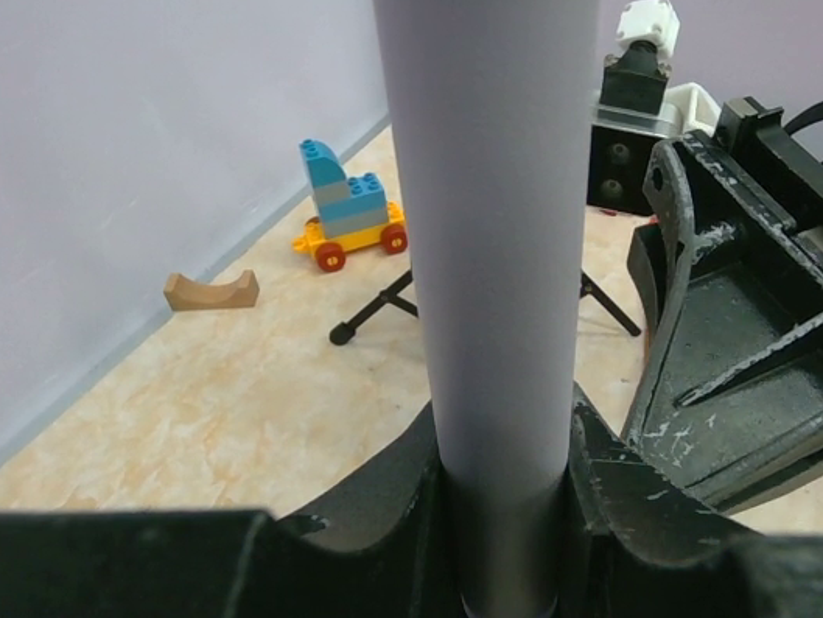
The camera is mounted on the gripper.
> What's the along-axis gap between the gripper tips and the small black tripod? (Unit: centimeters) Round it. Number only.
27
> Is the small black tripod rightward of where the gripper currently is?
no
